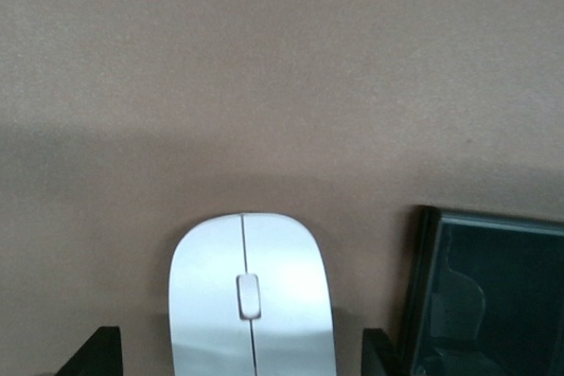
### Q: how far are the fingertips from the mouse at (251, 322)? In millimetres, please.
about 29 millimetres

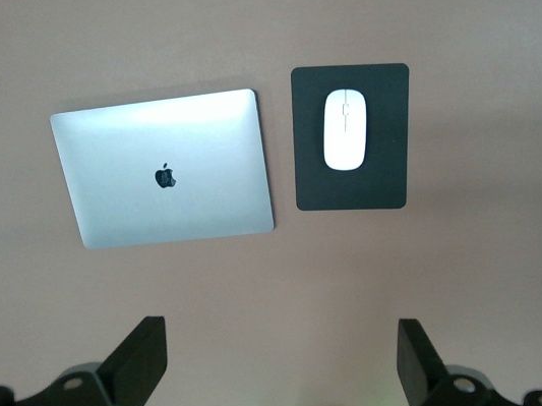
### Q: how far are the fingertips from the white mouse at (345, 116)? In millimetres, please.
about 414 millimetres

